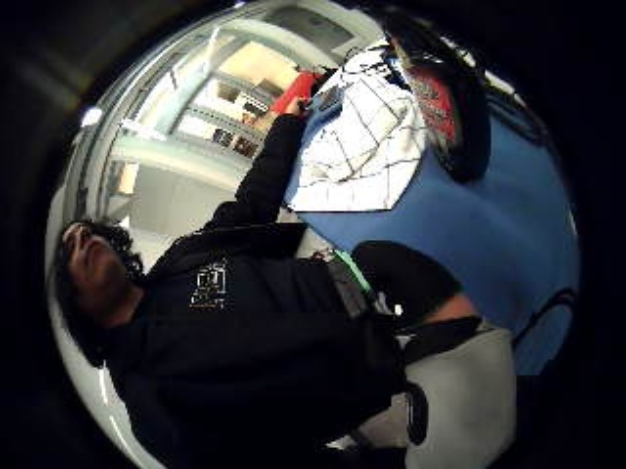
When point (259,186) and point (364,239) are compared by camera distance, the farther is point (259,186).
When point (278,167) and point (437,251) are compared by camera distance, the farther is point (278,167).
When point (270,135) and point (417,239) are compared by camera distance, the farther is point (270,135).
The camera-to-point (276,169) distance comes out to 34 cm.
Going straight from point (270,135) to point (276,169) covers 13 cm.
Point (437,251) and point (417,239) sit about 3 cm from each other.
